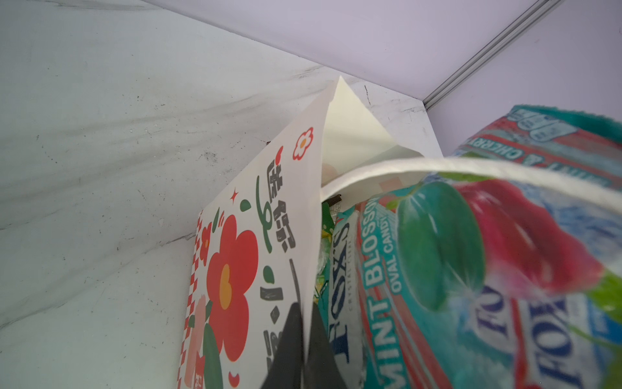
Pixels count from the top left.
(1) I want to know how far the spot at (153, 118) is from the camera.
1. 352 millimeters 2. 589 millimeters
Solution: 1
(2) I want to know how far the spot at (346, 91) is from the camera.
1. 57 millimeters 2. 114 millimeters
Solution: 2
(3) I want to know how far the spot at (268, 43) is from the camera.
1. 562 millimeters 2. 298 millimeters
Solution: 1
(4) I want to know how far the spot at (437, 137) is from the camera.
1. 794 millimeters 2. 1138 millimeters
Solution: 1
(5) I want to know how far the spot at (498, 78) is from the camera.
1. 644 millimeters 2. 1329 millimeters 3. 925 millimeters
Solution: 1
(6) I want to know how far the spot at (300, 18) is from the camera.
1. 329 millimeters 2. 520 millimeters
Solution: 2
